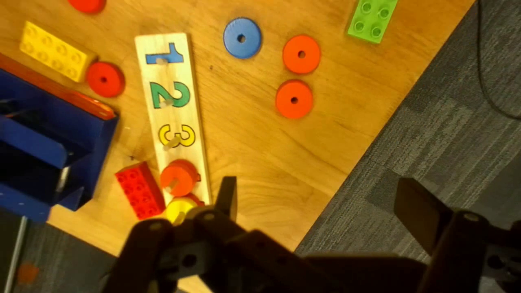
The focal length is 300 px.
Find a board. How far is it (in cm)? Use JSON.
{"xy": [163, 49], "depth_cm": 29.9}
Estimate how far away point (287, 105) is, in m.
0.296
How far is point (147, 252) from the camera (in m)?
0.093
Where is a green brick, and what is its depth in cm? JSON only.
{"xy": [373, 12], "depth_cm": 26.4}
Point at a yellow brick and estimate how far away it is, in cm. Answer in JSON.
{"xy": [69, 59], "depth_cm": 30.2}
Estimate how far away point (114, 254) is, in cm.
40.2
